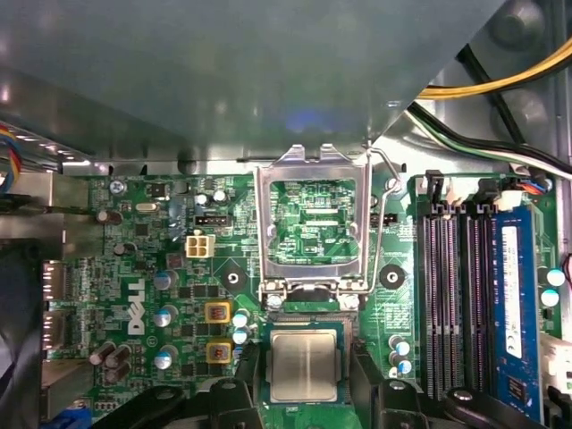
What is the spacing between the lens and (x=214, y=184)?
0.170m

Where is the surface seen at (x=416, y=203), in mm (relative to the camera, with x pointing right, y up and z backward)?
(62, 7, -170)

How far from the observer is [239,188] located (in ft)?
0.561

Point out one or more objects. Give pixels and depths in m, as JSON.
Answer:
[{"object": "green motherboard", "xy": [108, 259], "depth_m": 0.170}, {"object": "pale printed label", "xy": [509, 286], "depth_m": 0.148}, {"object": "white logo", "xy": [137, 305], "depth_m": 0.168}, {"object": "blue memory stick", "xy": [517, 358], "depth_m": 0.144}]

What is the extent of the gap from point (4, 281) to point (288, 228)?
0.356ft

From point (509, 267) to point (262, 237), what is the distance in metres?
0.106

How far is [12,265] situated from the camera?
0.355ft

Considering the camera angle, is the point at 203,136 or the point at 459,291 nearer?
the point at 203,136

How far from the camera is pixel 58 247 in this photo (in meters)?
0.140

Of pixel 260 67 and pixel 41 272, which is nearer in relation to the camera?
pixel 260 67

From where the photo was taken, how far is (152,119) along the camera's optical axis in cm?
11.7

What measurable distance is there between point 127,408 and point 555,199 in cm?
20.0

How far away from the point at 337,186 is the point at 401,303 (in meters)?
0.064

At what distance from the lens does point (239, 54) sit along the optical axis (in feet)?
0.248

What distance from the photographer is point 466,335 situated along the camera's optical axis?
0.163 m

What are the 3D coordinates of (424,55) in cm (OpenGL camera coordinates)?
(3.0, 3.5, -7.6)

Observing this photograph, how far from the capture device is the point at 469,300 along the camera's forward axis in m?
0.161

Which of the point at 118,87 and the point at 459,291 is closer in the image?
the point at 118,87
